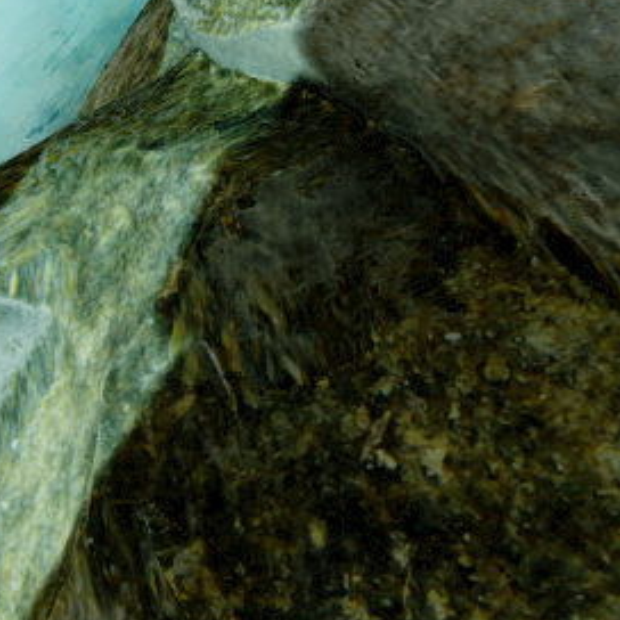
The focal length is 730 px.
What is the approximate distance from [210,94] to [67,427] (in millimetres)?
1232

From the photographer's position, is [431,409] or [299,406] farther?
[299,406]

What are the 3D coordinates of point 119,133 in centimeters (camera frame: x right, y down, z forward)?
(-72, -67, 264)

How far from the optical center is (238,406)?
1.82m

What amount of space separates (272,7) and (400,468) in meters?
1.34

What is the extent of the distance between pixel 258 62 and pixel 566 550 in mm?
1584

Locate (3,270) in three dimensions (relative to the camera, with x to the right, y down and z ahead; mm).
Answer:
(-1115, -137, 2512)

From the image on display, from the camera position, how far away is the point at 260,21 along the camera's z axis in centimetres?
216

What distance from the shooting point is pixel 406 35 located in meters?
1.73

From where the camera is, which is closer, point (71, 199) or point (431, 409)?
point (431, 409)

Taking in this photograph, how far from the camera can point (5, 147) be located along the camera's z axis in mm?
30671

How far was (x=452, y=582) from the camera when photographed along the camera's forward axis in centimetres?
149

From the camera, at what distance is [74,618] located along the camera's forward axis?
185cm

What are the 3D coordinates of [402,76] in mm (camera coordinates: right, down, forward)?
(218, -574, 1799)

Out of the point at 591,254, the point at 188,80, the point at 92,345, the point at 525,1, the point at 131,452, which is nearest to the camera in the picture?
the point at 525,1

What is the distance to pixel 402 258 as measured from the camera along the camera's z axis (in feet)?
5.89

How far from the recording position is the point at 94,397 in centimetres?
204

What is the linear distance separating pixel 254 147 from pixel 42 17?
38.6m

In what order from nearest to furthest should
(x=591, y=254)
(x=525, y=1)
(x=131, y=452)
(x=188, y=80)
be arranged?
(x=525, y=1) → (x=591, y=254) → (x=131, y=452) → (x=188, y=80)

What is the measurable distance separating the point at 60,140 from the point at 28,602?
5.61 feet

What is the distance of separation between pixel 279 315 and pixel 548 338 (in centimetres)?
59

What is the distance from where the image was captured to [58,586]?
75.1 inches

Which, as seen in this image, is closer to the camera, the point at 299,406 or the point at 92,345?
the point at 299,406
